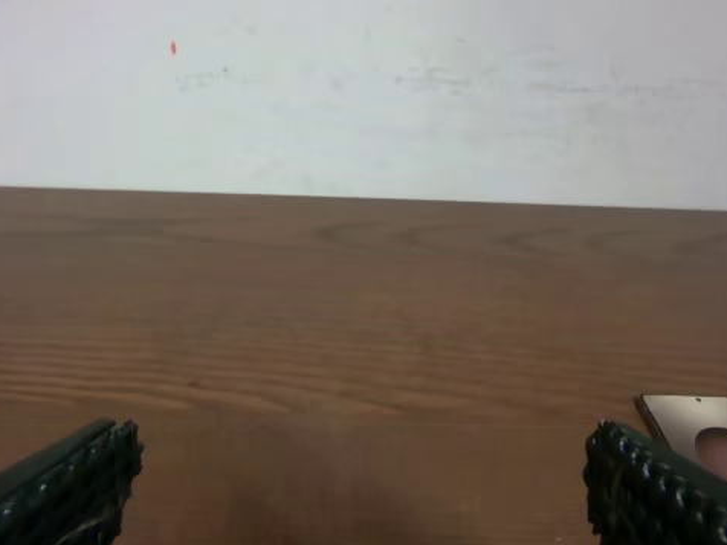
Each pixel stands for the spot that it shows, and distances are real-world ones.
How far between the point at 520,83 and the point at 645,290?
0.860 ft

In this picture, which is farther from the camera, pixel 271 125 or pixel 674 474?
pixel 271 125

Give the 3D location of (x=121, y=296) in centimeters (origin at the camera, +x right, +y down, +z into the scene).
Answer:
(-20.4, 2.1, 41.6)

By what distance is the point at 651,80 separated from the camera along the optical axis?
55.7cm

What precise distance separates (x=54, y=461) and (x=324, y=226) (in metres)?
0.480

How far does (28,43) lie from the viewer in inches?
20.81

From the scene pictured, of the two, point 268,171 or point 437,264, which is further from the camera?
point 268,171

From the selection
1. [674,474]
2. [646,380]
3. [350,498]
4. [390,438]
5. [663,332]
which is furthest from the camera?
[663,332]

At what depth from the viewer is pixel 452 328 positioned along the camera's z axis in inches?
15.81

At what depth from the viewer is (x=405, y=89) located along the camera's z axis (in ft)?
1.823

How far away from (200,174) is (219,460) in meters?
0.408

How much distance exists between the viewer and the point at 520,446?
0.997 ft

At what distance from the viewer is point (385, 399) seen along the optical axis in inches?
13.09

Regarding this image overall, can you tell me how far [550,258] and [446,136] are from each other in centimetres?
18.8

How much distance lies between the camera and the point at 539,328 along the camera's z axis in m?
0.407

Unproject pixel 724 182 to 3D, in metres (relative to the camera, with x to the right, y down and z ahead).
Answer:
(0.456, -0.114, 0.622)

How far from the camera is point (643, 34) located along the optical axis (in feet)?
1.749

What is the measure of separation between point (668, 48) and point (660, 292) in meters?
0.281

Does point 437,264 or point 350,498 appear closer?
point 350,498

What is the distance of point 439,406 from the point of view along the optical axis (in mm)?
328

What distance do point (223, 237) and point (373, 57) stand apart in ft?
0.829

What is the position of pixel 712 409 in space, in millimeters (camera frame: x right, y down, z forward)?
(235, 93, 331)

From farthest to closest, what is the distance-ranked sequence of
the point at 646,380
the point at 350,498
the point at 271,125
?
the point at 271,125 → the point at 646,380 → the point at 350,498
